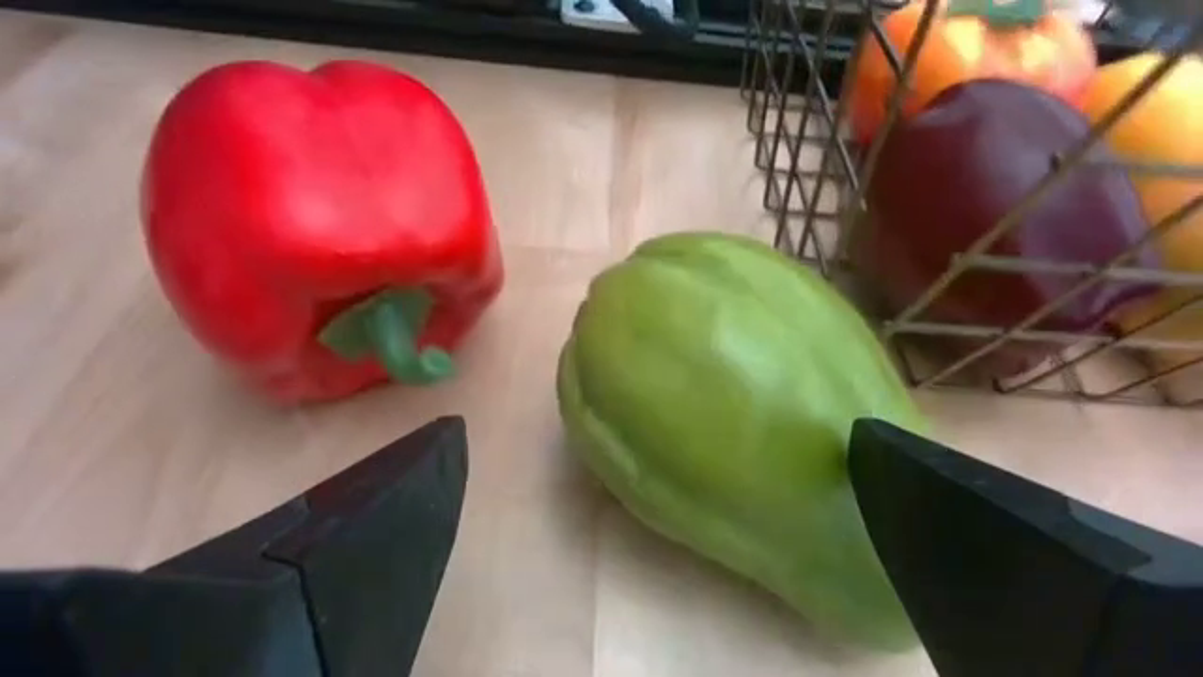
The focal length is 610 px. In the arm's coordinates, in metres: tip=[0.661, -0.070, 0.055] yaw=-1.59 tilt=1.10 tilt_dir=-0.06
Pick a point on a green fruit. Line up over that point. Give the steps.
Green fruit: at (734, 414)
Where the gripper would land: (650, 490)
Error right in the picture ~ 0.014 m
Error up in the picture ~ 0.006 m
Picture right, in the arm's axes = (cos(yaw), sin(yaw)) = (cos(-1.59), sin(-1.59)) = (-0.019, -1.000)
Picture up, in the arm's axes = (-sin(yaw), cos(yaw)) = (1.000, -0.019)
Move = error right * picture right + error up * picture up = 0.014 * (-0.019, -1.000) + 0.006 * (1.000, -0.019) = (0.006, -0.014) m
Goal = tip + move = (0.661, -0.070) + (0.006, -0.014) = (0.667, -0.084) m
Length of the move = sqrt(0.006**2 + (-0.014)**2) = 0.015 m
Already lined up (within 0.02 m)? 0.015 < 0.02, so yes
